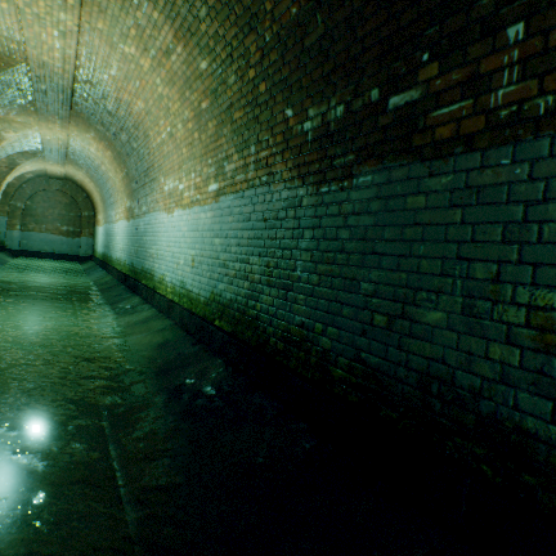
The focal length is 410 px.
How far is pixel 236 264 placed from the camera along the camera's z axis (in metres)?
4.77

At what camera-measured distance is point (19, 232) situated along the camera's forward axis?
21.4m

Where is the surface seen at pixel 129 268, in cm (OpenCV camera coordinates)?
(-430, -28, 1137)

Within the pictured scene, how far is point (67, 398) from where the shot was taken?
3.93 m

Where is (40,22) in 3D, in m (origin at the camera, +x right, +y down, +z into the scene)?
(-3.55, -3.81, 5.77)

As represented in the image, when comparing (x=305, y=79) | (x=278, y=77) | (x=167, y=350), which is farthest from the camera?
(x=167, y=350)

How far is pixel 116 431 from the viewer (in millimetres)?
3132

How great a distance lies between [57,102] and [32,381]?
303 inches

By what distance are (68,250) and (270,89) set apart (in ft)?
74.2

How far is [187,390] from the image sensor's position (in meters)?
3.97

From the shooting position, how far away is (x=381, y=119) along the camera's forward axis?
2.80 metres

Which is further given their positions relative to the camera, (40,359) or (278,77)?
(40,359)

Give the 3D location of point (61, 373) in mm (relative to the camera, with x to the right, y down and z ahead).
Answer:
(-2578, 1134, 4601)

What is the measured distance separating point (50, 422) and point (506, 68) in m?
3.99

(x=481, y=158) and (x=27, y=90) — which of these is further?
(x=27, y=90)

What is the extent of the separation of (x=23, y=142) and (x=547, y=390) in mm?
15900

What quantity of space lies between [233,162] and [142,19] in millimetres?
2398

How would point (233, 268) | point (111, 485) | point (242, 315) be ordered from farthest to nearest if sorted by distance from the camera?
point (233, 268)
point (242, 315)
point (111, 485)

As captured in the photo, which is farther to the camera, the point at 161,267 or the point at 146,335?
the point at 161,267

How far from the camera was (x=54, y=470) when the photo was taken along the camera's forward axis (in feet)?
8.84

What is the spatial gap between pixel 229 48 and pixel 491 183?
11.3 ft

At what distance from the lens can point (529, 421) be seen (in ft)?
6.28

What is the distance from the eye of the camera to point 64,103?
925 cm
